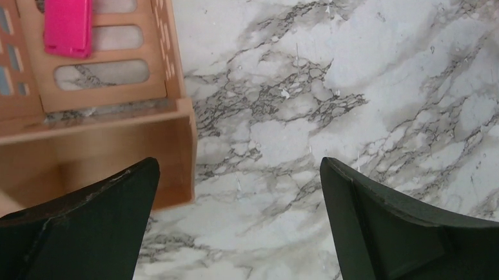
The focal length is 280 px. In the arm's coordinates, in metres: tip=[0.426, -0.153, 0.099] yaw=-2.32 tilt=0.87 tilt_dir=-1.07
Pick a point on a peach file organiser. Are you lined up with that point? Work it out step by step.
Peach file organiser: pixel (64, 152)
Going straight down, the gripper lands at: (208, 146)
Offset right in the image ≈ -0.099 m
Offset up in the image ≈ 0.001 m
Image right, in the arm's axes = (cos(yaw), sin(yaw)) = (cos(-2.32), sin(-2.32)) = (-0.681, -0.732)
Image up, in the arm's axes = (-sin(yaw), cos(yaw)) = (0.732, -0.681)
Move = offset right * image right + offset up * image up = -0.099 * (-0.681, -0.732) + 0.001 * (0.732, -0.681) = (0.068, 0.072) m
Goal = tip + move = (0.426, -0.153) + (0.068, 0.072) = (0.494, -0.081) m
Distance to move = sqrt(0.068^2 + 0.072^2) = 0.099 m
Lined up (within 0.02 m)? 0.099 >= 0.02, so no
